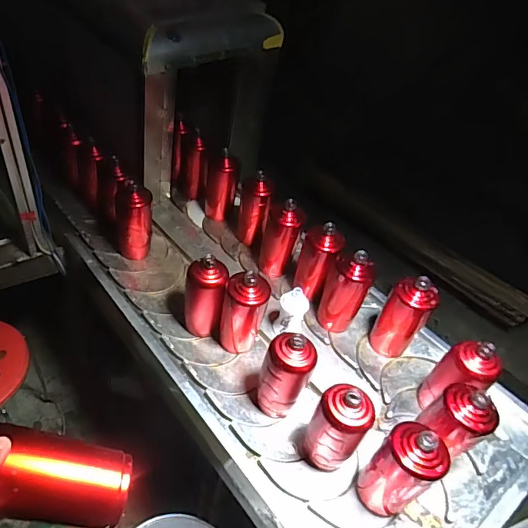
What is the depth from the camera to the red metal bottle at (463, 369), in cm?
79.9
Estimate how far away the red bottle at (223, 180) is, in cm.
119.2
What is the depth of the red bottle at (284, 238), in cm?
104.6
